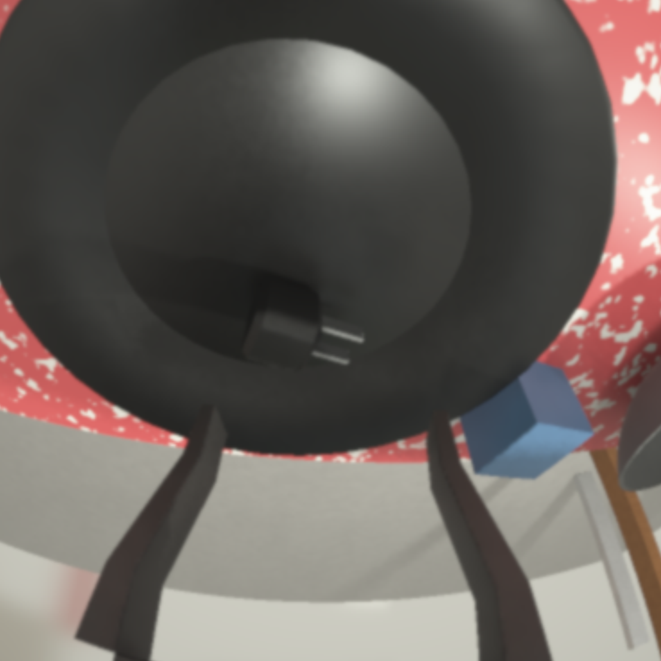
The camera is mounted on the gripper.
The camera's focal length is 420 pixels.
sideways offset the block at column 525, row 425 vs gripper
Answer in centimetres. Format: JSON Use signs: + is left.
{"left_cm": -8.4}
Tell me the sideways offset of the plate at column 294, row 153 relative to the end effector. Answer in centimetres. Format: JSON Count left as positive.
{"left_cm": 1.0}
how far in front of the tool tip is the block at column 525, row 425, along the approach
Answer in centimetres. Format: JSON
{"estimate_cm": 1.6}
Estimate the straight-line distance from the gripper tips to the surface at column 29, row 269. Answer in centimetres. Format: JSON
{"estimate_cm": 12.5}
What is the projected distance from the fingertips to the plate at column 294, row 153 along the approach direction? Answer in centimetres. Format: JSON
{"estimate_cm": 4.7}
